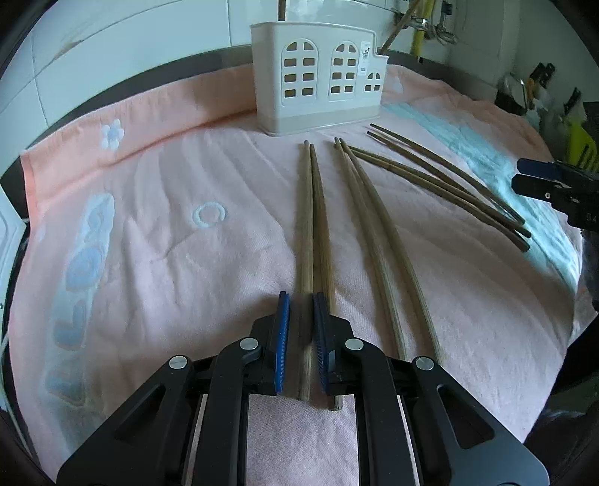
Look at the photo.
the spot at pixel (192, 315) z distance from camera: 12 cm.
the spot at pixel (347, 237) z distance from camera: 16 cm.
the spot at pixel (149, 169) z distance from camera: 22 cm.
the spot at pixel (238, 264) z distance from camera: 14 cm.
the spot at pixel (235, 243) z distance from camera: 15 cm.
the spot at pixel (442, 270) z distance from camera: 14 cm.
